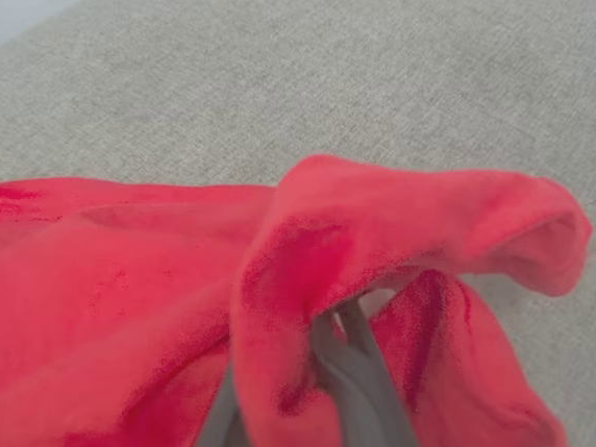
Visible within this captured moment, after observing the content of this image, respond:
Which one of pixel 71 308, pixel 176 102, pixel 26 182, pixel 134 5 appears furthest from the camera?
pixel 134 5

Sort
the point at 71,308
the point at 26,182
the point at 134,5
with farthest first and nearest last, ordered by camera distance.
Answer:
the point at 134,5 > the point at 26,182 > the point at 71,308

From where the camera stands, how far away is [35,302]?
0.164 metres

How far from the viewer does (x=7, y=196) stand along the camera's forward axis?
195mm

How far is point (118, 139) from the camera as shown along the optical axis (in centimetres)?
21.8

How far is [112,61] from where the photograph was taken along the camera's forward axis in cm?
25.4

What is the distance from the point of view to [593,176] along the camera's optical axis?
20.6 centimetres

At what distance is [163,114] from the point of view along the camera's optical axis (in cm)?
22.6

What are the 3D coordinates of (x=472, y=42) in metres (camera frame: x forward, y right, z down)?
(0.255, 0.088, -0.091)

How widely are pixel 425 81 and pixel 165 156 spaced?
0.400 feet

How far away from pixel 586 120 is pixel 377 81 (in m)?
0.096

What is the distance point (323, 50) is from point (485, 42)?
0.082 m

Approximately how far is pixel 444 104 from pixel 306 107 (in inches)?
2.43

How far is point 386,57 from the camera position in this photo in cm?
24.6

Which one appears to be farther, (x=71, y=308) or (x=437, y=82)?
(x=437, y=82)

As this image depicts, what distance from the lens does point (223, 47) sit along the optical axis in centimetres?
25.4

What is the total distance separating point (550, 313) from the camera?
6.72 inches

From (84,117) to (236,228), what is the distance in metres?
0.102

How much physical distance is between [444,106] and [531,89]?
0.152 feet

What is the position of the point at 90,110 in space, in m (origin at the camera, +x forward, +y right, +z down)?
(0.230, -0.091, -0.049)

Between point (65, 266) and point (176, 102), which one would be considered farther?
point (176, 102)

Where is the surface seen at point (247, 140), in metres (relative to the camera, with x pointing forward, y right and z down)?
(0.215, -0.021, -0.034)

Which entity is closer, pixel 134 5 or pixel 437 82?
pixel 437 82
